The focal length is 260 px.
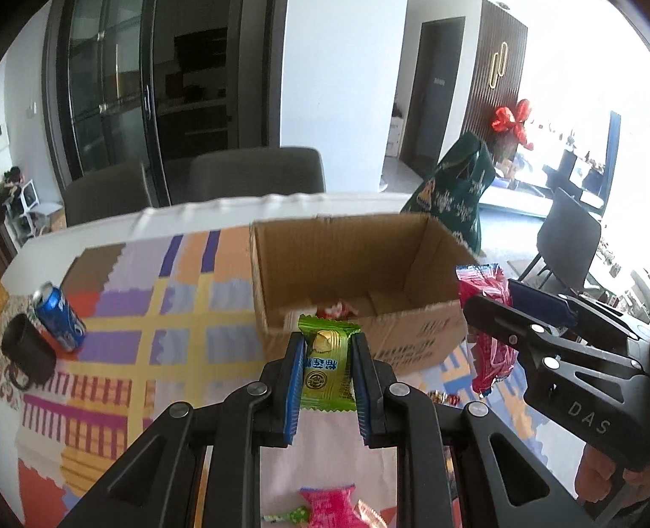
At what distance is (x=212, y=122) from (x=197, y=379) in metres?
3.234

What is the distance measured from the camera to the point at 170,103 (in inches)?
96.06

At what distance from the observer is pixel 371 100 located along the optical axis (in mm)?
1172

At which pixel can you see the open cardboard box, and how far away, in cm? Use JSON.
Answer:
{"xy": [420, 338], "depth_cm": 22.9}

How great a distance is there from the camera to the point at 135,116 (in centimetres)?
194.9

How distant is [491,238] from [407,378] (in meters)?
2.227

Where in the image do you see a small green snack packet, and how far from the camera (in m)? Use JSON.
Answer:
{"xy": [329, 361], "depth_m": 0.106}

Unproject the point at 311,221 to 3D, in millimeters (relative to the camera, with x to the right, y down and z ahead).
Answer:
(-15, -47, 287)

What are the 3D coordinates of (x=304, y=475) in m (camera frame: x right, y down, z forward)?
(-0.022, 0.219, 0.206)

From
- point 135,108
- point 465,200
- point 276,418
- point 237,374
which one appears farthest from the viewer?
point 135,108

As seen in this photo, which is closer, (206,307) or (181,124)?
(206,307)

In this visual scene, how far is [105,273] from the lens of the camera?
395mm

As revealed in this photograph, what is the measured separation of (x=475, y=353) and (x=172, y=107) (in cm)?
359.2

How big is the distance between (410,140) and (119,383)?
379.6 centimetres

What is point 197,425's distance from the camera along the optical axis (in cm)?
5.9

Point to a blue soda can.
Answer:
[59,317]

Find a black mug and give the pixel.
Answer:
(27,357)

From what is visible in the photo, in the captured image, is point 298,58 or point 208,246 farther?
point 298,58

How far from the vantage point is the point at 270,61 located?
37.29 inches

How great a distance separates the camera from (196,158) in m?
0.598

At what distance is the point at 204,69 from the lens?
2.359m
